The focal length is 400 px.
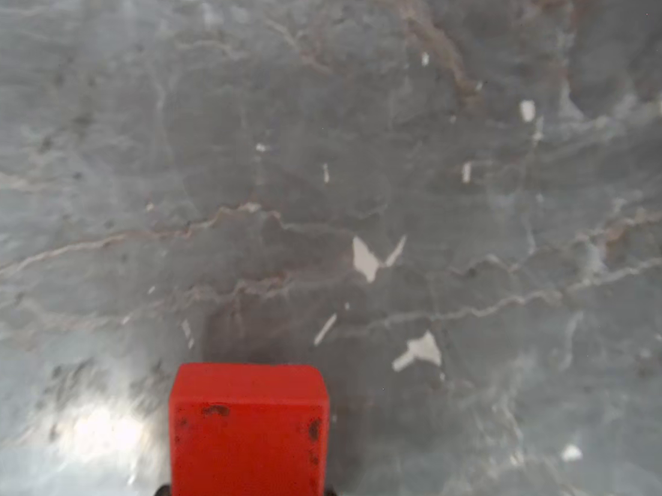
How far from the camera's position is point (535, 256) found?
0.340 ft

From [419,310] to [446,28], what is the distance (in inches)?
2.22

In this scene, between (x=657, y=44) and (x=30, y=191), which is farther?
(x=657, y=44)

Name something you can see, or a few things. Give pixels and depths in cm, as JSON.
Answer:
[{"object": "red block", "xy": [247, 444], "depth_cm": 7.4}]

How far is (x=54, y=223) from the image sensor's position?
0.08m

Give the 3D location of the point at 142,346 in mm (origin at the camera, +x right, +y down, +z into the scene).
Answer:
(-45, 22, 89)

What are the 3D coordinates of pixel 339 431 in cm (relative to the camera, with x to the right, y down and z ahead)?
(0.1, 4.4, 10.2)

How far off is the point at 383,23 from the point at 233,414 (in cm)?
7.9

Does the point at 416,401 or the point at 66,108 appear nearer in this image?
the point at 66,108

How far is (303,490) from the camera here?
78 mm

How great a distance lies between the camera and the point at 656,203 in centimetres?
10.7

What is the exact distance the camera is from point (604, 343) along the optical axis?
110mm

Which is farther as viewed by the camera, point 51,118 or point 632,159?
point 632,159

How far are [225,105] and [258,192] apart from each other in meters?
0.02

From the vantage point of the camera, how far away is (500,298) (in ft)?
0.34

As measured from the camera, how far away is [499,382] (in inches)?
4.22

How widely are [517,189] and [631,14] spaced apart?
0.121 ft

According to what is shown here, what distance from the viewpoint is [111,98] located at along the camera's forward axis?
80mm
